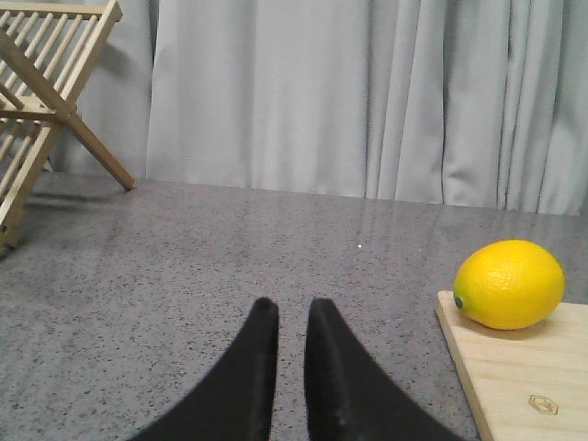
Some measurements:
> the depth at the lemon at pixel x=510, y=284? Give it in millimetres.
About 334 mm.
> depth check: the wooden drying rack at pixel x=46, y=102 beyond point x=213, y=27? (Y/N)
N.
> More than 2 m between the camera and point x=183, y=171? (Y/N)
N.
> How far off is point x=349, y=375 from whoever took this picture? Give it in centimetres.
About 7.9 cm.
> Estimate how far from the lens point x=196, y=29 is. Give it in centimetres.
Close to 67.5 cm.
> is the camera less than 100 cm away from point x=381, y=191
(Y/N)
Y.
